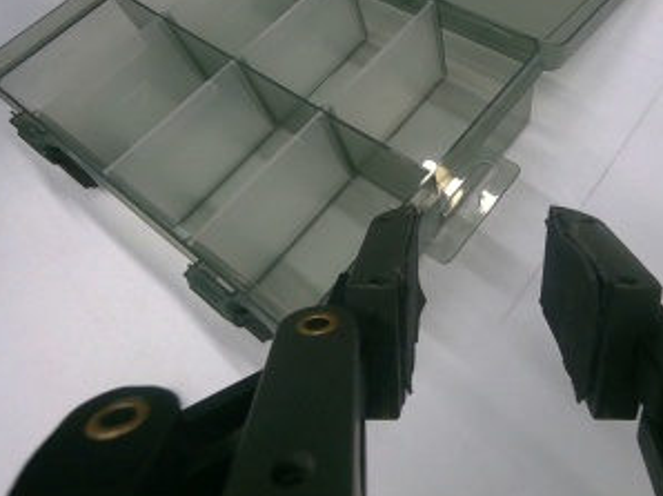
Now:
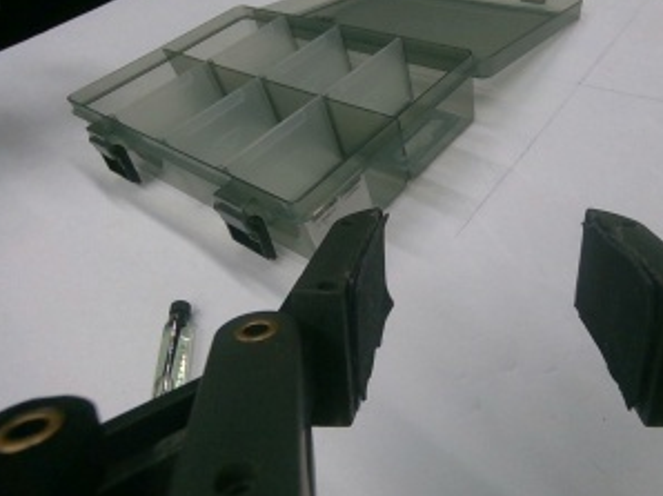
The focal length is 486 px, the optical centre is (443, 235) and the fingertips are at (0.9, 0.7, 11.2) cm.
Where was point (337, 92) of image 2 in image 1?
[346, 104]
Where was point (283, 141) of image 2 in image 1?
[275, 181]
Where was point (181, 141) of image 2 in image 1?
[138, 174]
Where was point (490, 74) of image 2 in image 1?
[559, 64]
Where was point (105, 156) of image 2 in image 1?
[43, 155]
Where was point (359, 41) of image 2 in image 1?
out of view
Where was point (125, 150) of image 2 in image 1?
[67, 154]
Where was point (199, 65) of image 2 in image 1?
[153, 20]
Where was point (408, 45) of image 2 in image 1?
[445, 15]
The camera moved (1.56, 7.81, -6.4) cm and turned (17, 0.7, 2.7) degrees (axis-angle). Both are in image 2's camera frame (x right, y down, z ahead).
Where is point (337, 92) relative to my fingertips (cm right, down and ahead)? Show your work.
Match in image 1: (346, 104)
Lens distortion: small
With the camera's turn undone = (346, 104) rotated by (-17, -0.7, -2.7) degrees = (341, 256)
Disparity in y = 256 - 92 = 164 px
Pixels from centre = 256 - 235 = 21 px
Depth = (focal length × move down - pixels from centre × move ahead) / disparity = (486 × 7.81 - 21 × (-6.4)) / 164 = (3795.66 - (-134.4)) / 164 = 3930.06 / 164 = 24.0 cm
Right of the camera = (x - centre x) × depth / focal length = (337 - 443) × 24.0 / 486 = -5.2 cm
Down from the camera = (y - centre y) × depth / focal length = (92 - 235) × 24.0 / 486 = -7.1 cm
From the fingertips = (right, down, depth) - fingertips = (-5.2, -7.1, 24.0) - (0.9, 0.7, 11.2) = (-6.1, -7.8, 12.8) cm
Would the fingertips close on that exact spot? no
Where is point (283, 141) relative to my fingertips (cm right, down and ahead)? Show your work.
Match in image 1: (275, 181)
Lens distortion: small
With the camera's turn undone = (275, 181) rotated by (-17, -0.7, -2.7) degrees = (267, 335)
Disparity in y = 335 - 141 = 194 px
Pixels from centre = 335 - 235 = 100 px
Depth = (focal length × move down - pixels from centre × move ahead) / disparity = (486 × 7.81 - 100 × (-6.4)) / 194 = (3795.66 - (-640)) / 194 = 4435.66 / 194 = 22.9 cm
Right of the camera = (x - centre x) × depth / focal length = (283 - 443) × 22.9 / 486 = -7.5 cm
Down from the camera = (y - centre y) × depth / focal length = (141 - 235) × 22.9 / 486 = -4.4 cm
From the fingertips = (right, down, depth) - fingertips = (-7.5, -4.4, 22.9) - (0.9, 0.7, 11.2) = (-8.4, -5.1, 11.7) cm
Would the fingertips close on that exact spot? no
